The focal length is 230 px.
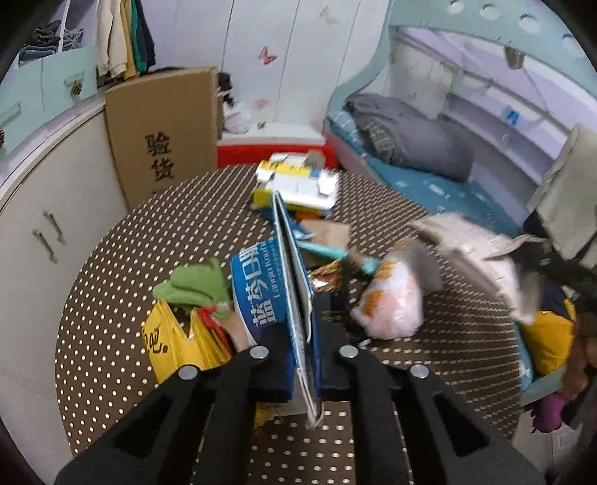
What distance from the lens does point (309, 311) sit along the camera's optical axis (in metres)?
0.098

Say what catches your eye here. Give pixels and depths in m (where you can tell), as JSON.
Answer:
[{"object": "flattened blue-and-white carton", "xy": [294, 298]}, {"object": "torn yellow-and-white box", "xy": [298, 183], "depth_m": 0.247}]

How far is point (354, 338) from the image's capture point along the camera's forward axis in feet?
0.560

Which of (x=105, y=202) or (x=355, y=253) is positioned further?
(x=105, y=202)

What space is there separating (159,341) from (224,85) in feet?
4.551

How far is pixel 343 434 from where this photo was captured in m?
0.126

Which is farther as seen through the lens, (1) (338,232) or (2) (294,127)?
(2) (294,127)

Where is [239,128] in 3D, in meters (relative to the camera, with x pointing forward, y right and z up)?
(1.188, -0.360, 0.715)

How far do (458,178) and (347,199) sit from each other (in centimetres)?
147.3

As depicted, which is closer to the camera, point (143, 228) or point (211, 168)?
point (143, 228)

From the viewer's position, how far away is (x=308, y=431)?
0.126m

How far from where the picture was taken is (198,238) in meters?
0.231

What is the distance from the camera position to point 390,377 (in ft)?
0.221

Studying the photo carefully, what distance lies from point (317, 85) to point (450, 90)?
1317 mm

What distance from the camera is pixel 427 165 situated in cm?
116.7

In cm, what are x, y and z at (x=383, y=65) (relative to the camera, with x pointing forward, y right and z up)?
(120.9, 61.8, 135.8)

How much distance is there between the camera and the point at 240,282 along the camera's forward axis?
0.134 metres

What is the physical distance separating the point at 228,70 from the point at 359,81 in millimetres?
914
